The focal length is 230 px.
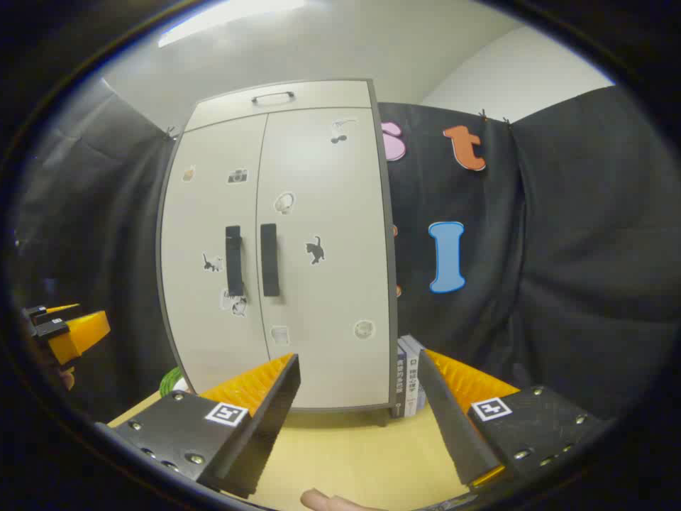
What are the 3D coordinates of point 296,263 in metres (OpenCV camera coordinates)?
(-0.085, 0.017, 0.427)

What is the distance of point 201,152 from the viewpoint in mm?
426

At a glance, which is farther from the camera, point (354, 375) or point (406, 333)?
point (406, 333)

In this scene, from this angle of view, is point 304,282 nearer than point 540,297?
Yes

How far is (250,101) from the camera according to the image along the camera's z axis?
17.59 inches

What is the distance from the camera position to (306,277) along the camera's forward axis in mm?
428

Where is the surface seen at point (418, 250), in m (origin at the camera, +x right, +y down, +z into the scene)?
(0.291, -0.021, 0.815)

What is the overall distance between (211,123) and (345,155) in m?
0.39

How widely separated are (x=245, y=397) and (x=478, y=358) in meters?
1.19

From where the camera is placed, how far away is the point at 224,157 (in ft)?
1.41

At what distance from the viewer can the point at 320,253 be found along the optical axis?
1.404 feet

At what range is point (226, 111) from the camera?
1.438 feet

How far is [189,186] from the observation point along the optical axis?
1.383ft

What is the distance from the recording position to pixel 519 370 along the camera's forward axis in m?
0.75

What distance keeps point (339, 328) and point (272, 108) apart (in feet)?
2.03

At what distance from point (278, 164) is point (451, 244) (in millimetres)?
693

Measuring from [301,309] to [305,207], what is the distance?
0.23 metres

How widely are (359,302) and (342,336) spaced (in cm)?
8.6

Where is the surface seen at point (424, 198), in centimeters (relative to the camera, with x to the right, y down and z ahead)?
(32.2, -25.3, 81.1)

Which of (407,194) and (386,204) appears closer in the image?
(386,204)

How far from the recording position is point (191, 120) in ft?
1.39
